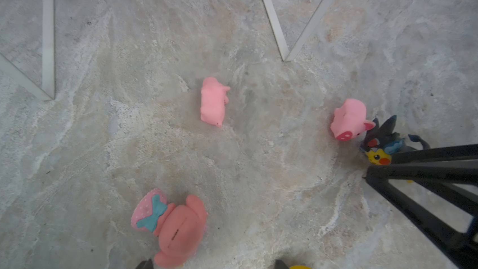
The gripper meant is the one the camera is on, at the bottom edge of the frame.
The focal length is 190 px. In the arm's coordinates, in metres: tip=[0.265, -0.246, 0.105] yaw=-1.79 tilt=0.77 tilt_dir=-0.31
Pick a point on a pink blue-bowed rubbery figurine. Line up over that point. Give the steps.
Pink blue-bowed rubbery figurine: pixel (180, 231)
Where the gripper would land: (204, 245)
Gap right in the picture ≈ -0.021 m
Gap up in the picture ≈ 0.014 m
Picture right, in the arm's axes = (cos(yaw), sin(yaw)) = (cos(-1.79), sin(-1.79)) = (-0.217, -0.976)
Picture up, in the arm's axes = (-sin(yaw), cos(yaw)) = (0.976, -0.217)
Move = gap right × picture right + gap up × picture up = -0.021 × (-0.217, -0.976) + 0.014 × (0.976, -0.217) = (0.018, 0.017) m
New position = tip + move = (0.265, -0.246) + (0.018, 0.017) = (0.283, -0.229) m
Length of the move = √(0.018² + 0.017²) = 0.025 m
Already lined up (within 0.02 m)? 0.025 ≥ 0.02, so no
